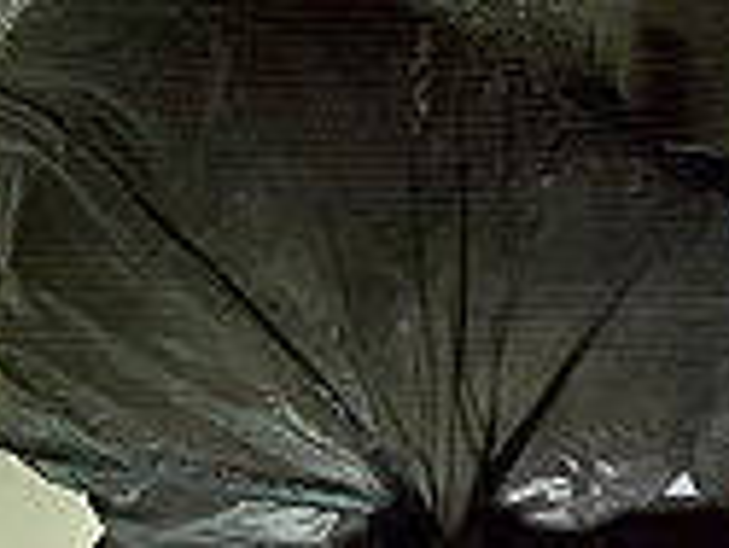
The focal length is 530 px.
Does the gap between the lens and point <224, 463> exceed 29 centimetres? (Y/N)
N.

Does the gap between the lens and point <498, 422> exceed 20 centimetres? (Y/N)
N.

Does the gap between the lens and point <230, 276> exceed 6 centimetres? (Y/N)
Y.

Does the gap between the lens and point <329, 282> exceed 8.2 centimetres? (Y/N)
Y.

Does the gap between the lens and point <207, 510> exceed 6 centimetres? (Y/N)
Y.

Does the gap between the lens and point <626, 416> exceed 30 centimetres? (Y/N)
N.

